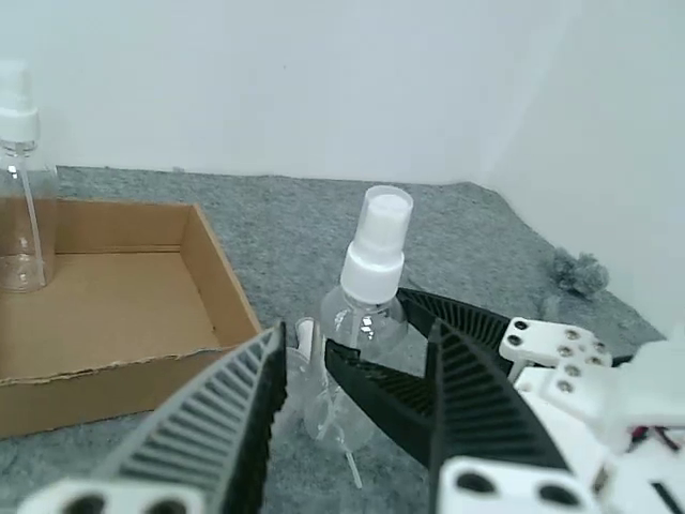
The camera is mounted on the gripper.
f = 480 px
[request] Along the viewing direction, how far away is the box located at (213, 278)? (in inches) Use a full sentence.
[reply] The depth of the box located at (213, 278) is 14 in.
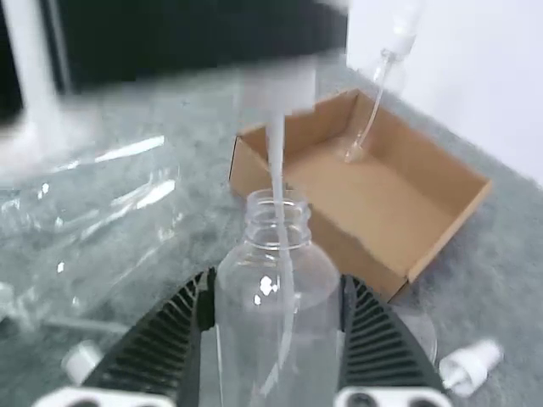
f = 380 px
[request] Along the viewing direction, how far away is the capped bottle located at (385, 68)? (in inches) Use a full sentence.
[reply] The depth of the capped bottle located at (385, 68) is 12 in.
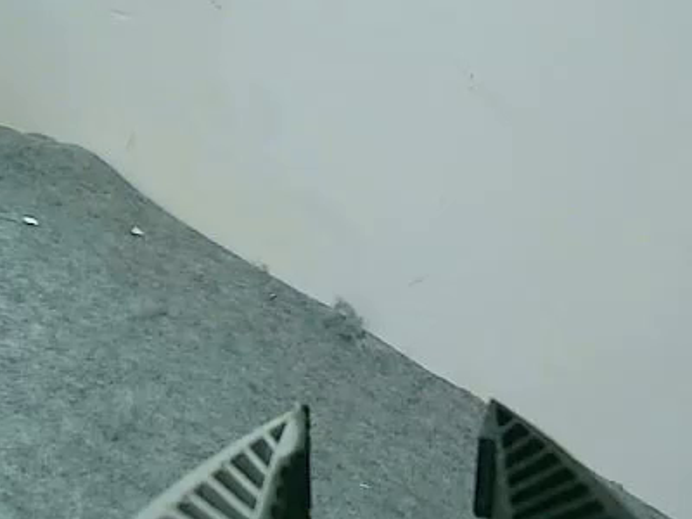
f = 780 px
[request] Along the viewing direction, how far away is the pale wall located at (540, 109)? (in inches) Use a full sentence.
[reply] The depth of the pale wall located at (540, 109) is 18 in.
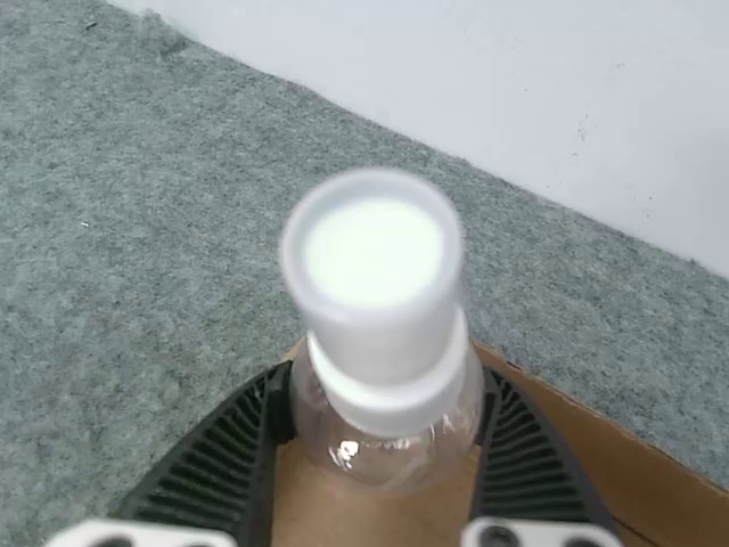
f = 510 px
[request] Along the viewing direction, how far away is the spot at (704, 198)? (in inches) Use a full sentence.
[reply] The depth of the spot at (704, 198) is 10 in.
